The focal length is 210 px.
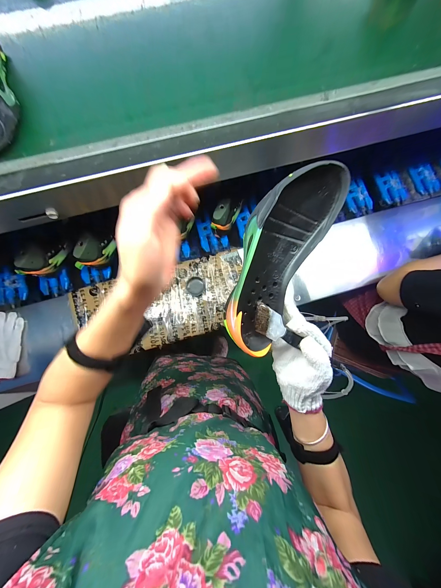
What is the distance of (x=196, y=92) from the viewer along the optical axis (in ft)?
1.083

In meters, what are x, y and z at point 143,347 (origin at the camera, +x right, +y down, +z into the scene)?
(-0.235, 0.164, 0.630)

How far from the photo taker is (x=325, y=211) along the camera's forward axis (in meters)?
0.258

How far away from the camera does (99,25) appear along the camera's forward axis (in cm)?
33.9

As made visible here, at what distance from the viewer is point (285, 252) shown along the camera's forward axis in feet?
0.903

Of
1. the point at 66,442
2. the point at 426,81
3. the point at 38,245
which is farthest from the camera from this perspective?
the point at 38,245

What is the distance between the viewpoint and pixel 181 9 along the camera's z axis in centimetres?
34.5

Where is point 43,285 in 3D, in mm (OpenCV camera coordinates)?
(-577, -27, 671)

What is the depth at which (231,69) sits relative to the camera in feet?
1.101

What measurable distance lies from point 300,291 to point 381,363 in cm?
48.1

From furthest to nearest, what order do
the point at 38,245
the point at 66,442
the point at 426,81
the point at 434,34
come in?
the point at 38,245 > the point at 434,34 > the point at 426,81 > the point at 66,442

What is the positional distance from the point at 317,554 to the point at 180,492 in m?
0.122

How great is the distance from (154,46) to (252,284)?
1.384 ft

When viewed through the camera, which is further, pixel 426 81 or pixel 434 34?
pixel 434 34

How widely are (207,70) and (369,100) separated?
0.267m

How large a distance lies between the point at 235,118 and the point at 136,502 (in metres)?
0.496

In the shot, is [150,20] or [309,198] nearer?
[309,198]

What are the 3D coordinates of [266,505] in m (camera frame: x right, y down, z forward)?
(0.041, 0.190, 0.185)

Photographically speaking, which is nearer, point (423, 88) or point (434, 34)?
point (423, 88)

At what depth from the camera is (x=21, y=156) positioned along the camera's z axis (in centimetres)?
30.6

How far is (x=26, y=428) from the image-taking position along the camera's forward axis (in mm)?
244

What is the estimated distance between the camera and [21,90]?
32.1cm

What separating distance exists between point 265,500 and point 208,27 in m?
0.650
